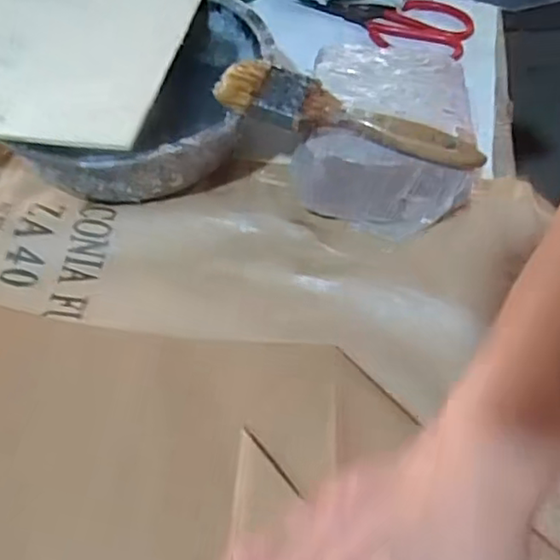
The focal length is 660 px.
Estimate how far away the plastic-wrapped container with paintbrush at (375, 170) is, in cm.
48.3
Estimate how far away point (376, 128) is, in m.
0.41
